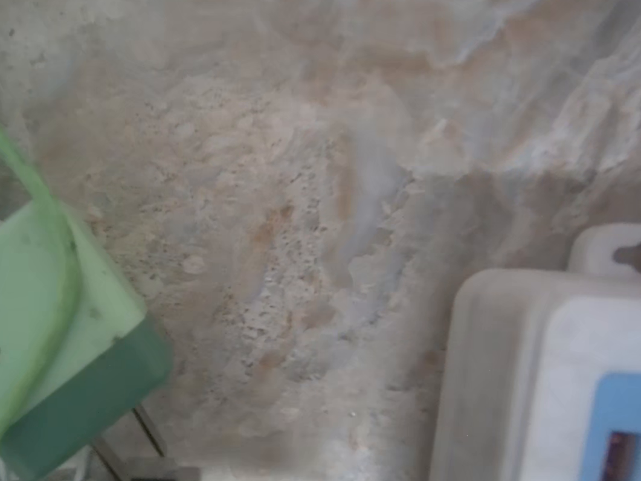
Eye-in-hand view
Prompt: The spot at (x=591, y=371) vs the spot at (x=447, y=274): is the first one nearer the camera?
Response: Yes.

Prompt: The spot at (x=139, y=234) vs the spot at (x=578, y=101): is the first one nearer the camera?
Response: Yes.

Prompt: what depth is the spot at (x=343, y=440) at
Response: 4.4 inches.

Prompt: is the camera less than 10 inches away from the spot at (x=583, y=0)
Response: Yes.

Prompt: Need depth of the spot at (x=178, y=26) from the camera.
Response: 3.9 inches.

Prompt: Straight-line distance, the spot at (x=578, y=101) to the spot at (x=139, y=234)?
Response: 4.3 inches.

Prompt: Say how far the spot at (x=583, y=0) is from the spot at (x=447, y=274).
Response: 2.5 inches.

